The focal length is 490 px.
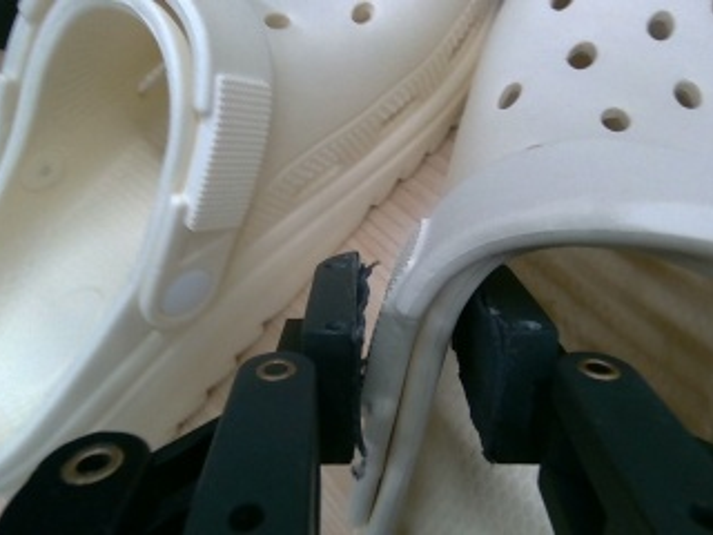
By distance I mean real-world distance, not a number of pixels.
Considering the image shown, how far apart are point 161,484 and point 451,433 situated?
0.359 ft

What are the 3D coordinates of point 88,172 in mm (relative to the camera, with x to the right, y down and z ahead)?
(-97, -34, 177)

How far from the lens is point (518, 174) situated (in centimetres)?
7.5

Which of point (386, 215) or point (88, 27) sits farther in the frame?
point (386, 215)

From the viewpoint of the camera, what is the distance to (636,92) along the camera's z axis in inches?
3.64

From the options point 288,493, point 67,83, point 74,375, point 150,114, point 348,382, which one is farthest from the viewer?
point 150,114

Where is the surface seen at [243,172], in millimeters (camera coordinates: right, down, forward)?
(-29, -24, 125)

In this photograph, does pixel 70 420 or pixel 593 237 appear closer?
pixel 593 237

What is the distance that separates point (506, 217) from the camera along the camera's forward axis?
2.76 inches

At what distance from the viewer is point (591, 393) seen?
0.212 feet

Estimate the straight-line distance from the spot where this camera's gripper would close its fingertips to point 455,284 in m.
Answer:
0.031

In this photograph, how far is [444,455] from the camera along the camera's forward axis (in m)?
0.151

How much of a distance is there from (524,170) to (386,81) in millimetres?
87

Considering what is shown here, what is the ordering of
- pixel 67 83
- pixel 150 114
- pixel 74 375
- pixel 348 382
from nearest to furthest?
pixel 348 382 → pixel 74 375 → pixel 67 83 → pixel 150 114

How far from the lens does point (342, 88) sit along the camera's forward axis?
141mm

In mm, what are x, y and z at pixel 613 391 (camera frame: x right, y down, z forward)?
(35, 17, 65)

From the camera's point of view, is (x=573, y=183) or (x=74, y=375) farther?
(x=74, y=375)

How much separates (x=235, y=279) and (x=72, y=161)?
7.6 centimetres

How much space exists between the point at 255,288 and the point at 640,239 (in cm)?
12.4

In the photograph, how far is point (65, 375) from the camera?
0.433 feet

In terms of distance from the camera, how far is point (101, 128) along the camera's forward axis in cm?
17.2

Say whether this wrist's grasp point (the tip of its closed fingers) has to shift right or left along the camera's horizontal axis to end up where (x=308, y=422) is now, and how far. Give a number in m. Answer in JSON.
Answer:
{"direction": "left", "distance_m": 0.018}

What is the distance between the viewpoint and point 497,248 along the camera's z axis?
7.3cm

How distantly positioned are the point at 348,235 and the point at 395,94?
0.183ft

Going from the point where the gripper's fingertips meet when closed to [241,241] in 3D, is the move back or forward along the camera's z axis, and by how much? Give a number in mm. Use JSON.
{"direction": "forward", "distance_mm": 34}

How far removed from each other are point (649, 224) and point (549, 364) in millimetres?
25

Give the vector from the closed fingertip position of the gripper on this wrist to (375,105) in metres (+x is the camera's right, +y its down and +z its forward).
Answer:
(-0.006, -0.057, 0.039)
